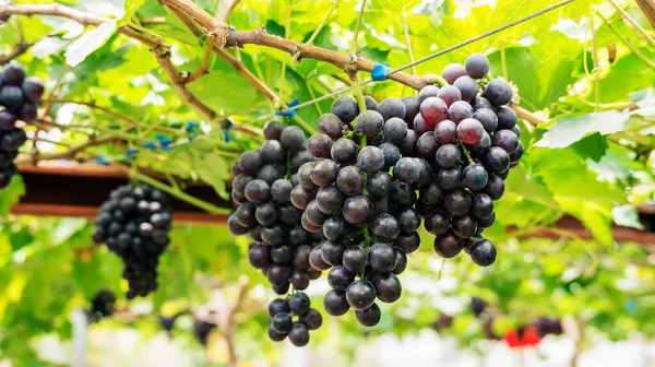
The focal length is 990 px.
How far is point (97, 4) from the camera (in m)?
1.02
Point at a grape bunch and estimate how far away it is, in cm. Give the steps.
Position in the image: (361, 203)
Edges: (359, 321), (368, 96)
Apparent size = sqrt((368 - 359)^2 + (321 - 96)^2) = 225 px
Physical size: about 18.5 cm
Depth = focal length * physical size / apparent size = 990 * 18.5 / 225 = 81.4 cm
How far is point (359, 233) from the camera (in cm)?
83.4
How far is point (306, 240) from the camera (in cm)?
95.1
